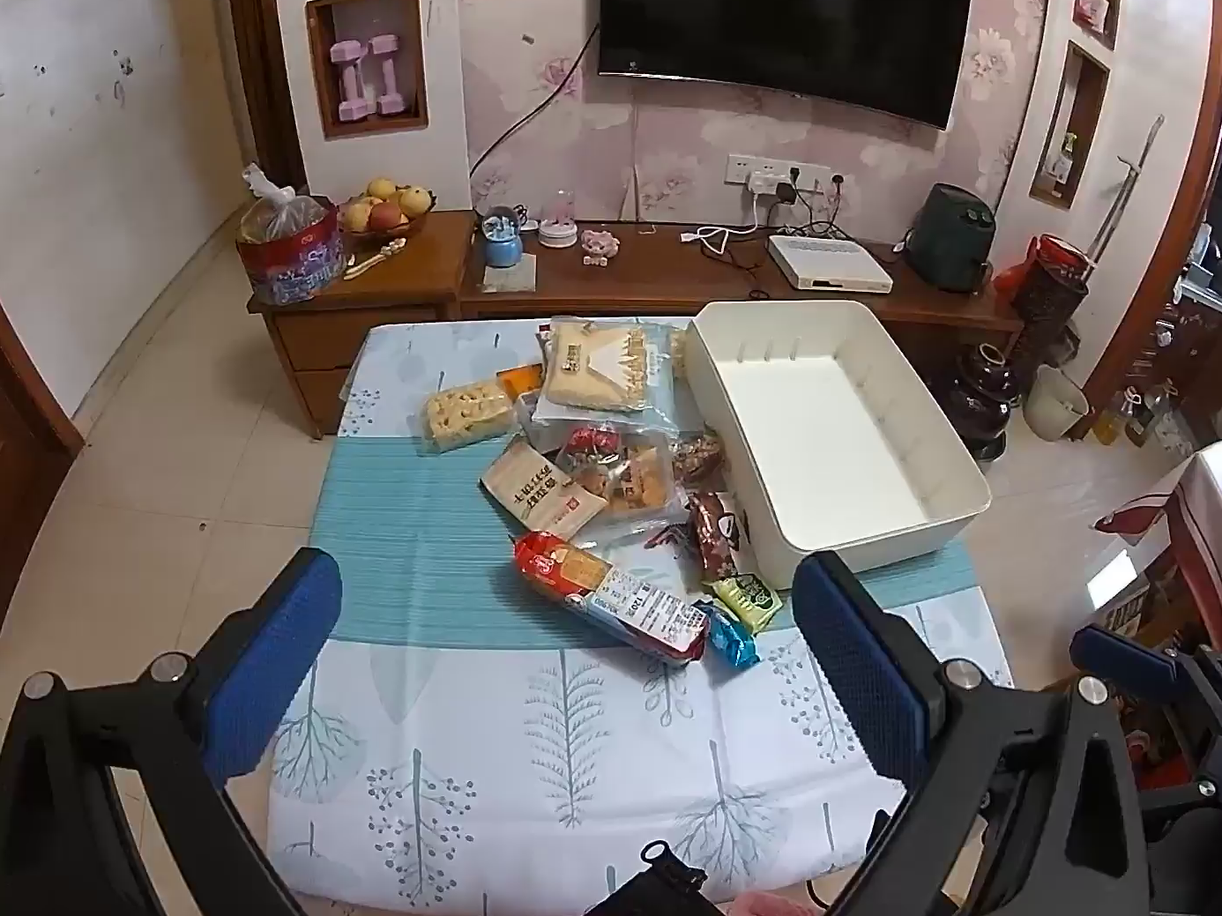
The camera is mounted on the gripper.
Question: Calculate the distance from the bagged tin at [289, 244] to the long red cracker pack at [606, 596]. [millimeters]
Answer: Approximately 947 mm.

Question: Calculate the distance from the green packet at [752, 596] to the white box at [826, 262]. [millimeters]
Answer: Approximately 1211 mm.

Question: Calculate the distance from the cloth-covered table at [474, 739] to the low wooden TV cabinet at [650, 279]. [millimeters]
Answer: Approximately 1145 mm.

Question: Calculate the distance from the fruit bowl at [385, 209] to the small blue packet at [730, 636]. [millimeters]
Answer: Approximately 1124 mm.

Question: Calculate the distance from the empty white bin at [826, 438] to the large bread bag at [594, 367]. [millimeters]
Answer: Approximately 276 mm.

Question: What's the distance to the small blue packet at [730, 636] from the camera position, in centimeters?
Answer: Depth: 37.5 cm.

